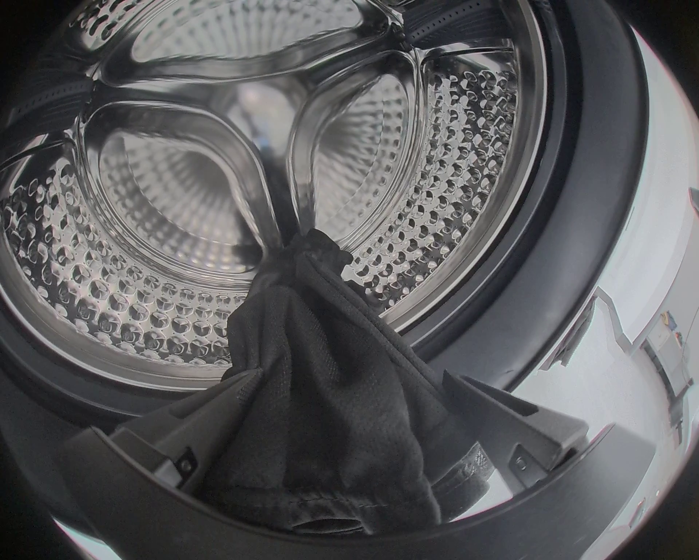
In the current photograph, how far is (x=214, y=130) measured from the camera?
141 millimetres

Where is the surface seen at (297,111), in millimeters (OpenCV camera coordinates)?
(-56, -184, 160)

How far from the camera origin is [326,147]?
0.216 metres

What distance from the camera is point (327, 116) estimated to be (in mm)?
183

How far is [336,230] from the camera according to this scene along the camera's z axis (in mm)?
310

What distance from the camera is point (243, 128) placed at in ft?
0.503

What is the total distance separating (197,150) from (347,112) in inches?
7.46

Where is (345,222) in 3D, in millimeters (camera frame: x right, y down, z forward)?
(-7, -96, 309)

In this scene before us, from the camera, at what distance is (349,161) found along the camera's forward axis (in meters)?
0.249

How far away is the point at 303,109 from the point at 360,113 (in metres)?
0.090

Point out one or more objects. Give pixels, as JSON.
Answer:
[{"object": "drum", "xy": [182, 183]}]

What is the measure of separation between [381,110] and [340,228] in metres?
0.195

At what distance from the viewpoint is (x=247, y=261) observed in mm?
264

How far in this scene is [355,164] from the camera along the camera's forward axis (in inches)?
10.12
